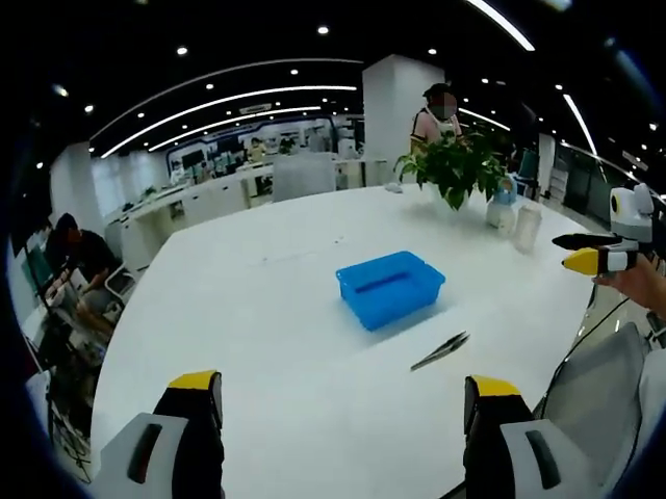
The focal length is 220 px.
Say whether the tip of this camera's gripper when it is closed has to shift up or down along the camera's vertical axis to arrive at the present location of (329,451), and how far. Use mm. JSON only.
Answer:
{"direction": "down", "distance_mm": 153}

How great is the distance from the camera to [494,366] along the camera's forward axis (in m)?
0.26

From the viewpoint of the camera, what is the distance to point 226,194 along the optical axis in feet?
7.10

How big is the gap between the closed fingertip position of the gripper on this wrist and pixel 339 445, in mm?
168

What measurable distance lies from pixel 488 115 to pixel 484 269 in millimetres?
5761

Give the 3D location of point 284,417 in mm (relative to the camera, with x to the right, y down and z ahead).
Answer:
(-76, 190, 226)

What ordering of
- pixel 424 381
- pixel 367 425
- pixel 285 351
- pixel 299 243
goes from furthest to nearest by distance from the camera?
pixel 299 243 → pixel 285 351 → pixel 424 381 → pixel 367 425

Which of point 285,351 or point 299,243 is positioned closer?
point 285,351

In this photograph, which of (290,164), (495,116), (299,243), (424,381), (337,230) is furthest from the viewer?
(495,116)

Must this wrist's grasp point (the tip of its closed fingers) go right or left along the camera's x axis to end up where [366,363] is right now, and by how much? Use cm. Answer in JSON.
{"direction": "right", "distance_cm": 2.9}

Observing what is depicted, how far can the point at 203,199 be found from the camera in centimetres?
206.6

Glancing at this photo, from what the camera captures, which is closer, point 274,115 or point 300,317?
point 300,317

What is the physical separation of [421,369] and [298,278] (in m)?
0.32

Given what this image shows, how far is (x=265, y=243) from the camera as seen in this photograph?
0.64 meters

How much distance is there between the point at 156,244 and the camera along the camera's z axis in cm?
244.1

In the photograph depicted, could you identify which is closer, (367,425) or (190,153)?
(367,425)

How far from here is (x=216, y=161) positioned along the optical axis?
13.253ft

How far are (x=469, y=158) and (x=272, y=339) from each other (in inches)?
28.81

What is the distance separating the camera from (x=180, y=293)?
44.9 cm

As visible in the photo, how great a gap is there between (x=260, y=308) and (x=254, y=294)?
0.05 meters

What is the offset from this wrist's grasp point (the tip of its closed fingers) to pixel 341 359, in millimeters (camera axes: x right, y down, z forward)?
(-7, 75, 189)

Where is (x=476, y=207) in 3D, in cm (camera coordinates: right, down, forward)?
(62.5, -29.2, 87.4)

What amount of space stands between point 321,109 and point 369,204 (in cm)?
510.6

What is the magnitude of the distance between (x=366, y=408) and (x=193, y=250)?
755 millimetres

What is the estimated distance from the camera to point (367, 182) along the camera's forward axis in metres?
3.45

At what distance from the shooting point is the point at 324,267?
0.51 m

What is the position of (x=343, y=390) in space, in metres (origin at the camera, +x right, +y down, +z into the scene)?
(0.000, 0.162, 0.261)
